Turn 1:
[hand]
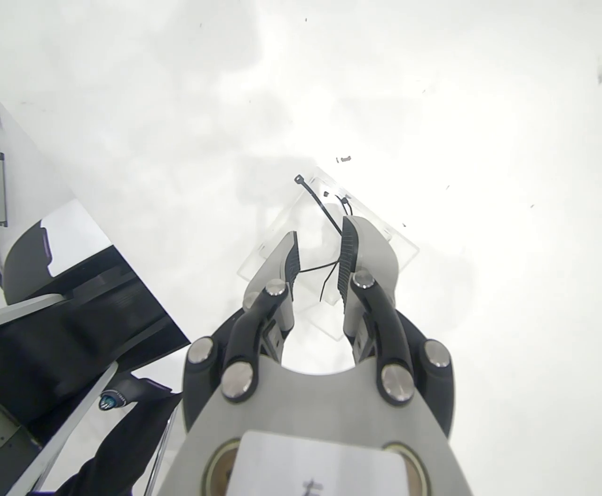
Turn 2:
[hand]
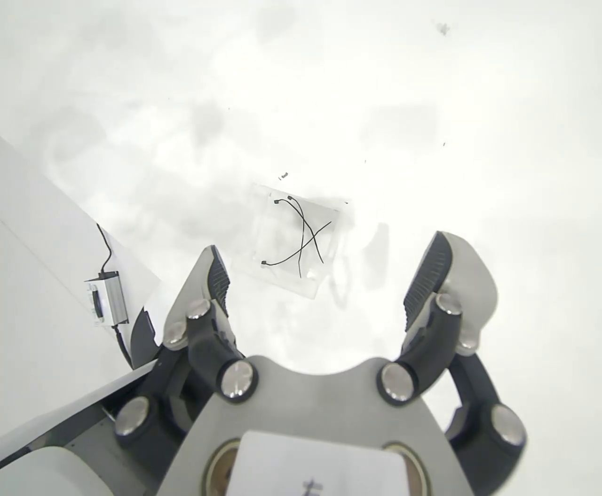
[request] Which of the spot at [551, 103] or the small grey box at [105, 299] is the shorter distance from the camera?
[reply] spot at [551, 103]
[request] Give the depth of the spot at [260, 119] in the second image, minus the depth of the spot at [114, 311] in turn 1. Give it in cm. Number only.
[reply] -25.3
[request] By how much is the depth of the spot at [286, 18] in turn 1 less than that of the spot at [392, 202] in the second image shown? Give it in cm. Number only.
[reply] 7.0
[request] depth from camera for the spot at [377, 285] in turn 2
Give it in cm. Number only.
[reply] 23.3
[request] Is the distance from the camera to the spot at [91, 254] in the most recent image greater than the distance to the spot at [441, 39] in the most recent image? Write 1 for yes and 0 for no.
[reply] 1
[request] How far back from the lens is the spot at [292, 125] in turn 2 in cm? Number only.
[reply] 23.0
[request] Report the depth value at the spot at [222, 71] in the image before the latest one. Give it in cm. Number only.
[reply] 15.7
